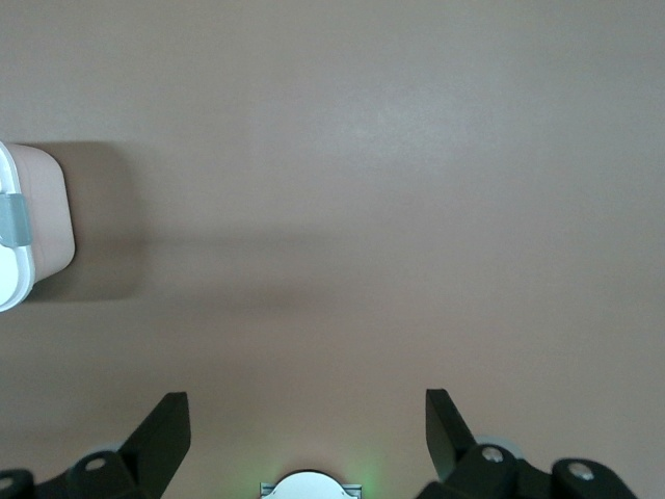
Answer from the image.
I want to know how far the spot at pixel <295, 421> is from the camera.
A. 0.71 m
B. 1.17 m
A

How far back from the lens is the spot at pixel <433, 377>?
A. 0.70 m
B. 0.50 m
A

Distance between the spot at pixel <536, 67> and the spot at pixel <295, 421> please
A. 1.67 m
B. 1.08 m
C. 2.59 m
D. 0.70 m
D

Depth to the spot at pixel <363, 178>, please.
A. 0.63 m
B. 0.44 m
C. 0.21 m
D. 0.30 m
A

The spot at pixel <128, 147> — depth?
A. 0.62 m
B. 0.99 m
A

